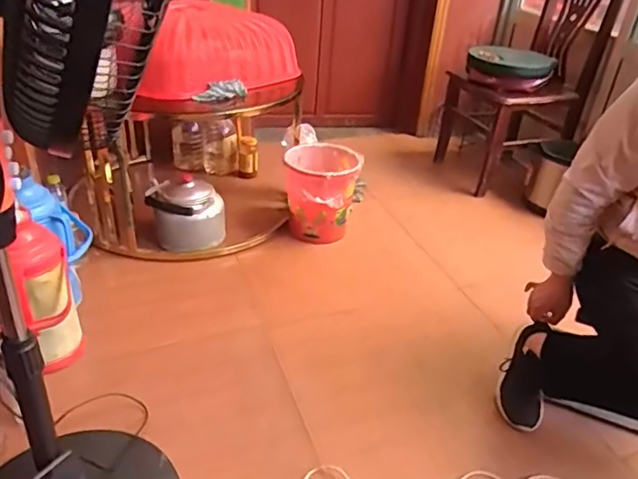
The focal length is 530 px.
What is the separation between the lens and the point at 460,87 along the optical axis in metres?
2.19

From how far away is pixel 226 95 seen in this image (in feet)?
4.71

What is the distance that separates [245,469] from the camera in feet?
3.33

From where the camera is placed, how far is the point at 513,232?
6.104ft

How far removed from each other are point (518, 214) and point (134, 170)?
4.818 ft

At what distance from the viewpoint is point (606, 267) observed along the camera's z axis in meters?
1.04

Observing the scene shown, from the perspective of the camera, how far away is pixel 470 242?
1837 millimetres

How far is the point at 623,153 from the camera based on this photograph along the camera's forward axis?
939mm

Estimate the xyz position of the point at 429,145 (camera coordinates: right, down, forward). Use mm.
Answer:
(497, -422, 2361)

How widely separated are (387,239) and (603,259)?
0.87m

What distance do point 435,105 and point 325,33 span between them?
0.61 meters

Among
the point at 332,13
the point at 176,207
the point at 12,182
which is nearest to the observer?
the point at 12,182

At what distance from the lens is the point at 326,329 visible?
1.37 metres

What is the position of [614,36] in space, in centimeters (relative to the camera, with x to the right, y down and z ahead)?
(102.0, -70.0, 181.2)

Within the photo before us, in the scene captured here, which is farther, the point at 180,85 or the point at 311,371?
the point at 180,85

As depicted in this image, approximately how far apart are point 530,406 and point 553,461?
0.361 feet

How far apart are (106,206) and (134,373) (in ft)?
1.84

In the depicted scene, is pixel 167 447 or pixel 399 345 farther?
pixel 399 345

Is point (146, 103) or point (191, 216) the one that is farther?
point (191, 216)

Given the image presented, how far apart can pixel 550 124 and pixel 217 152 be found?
130.6 cm

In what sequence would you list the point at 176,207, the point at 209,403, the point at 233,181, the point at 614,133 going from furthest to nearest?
the point at 233,181 → the point at 176,207 → the point at 209,403 → the point at 614,133

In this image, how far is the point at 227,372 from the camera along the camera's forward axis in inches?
48.61

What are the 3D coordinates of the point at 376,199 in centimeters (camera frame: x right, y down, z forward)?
(22.0, -15.3, 202.6)
